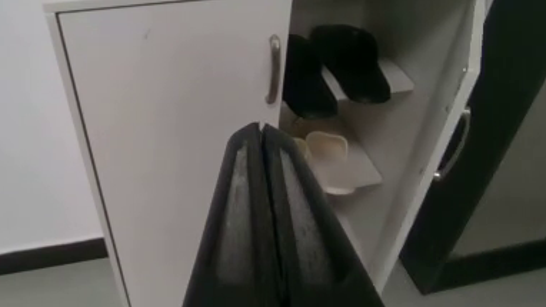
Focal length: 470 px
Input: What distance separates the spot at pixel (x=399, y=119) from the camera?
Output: 78.5 centimetres
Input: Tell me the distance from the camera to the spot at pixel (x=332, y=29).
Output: 79.2 centimetres
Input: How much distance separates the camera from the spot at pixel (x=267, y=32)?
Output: 50.4 centimetres
